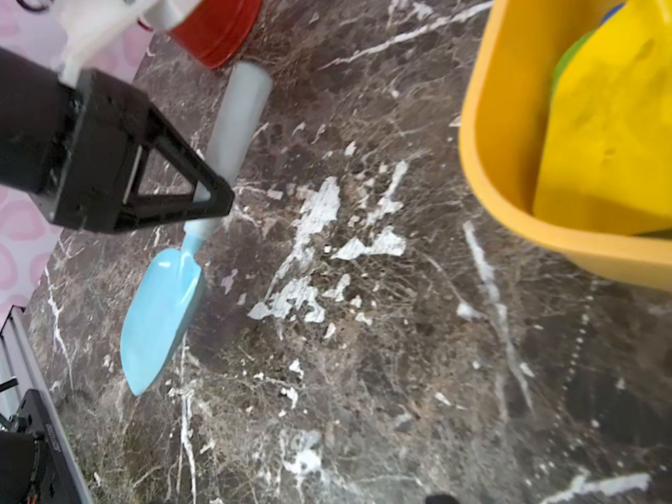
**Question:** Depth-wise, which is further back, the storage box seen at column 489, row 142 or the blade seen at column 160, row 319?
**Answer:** the blade

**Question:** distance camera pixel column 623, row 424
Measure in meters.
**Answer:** about 0.169 m

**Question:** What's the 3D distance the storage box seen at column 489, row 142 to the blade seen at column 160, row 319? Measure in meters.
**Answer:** about 0.227 m

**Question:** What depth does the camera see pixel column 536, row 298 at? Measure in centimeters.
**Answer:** about 20.1 cm

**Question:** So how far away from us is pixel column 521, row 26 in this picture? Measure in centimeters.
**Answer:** about 18.4 cm

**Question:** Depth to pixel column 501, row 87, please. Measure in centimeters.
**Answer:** about 17.7 cm

